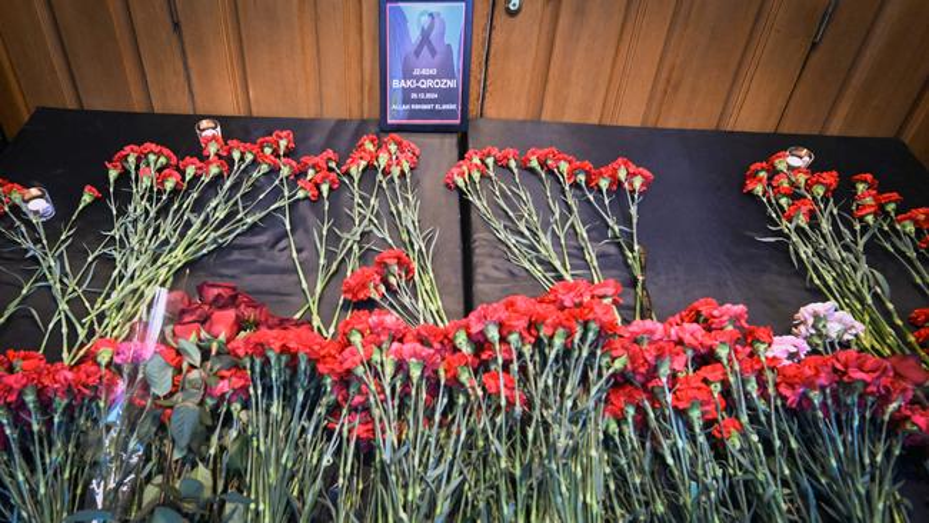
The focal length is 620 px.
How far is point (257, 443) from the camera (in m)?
0.733
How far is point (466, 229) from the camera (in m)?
1.143
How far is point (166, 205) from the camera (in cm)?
113.6
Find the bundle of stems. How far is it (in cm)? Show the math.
Location: (832, 247)
Edge pixels: (771, 159), (926, 363)
Size in pixels = √((926 − 771)² + (363 − 159)²) = 256 px
Real size ≈ 46.0 cm
Distance from the camera = focal length × real size ÷ size in pixels = 620 × 46.0 ÷ 256 = 111.4 cm
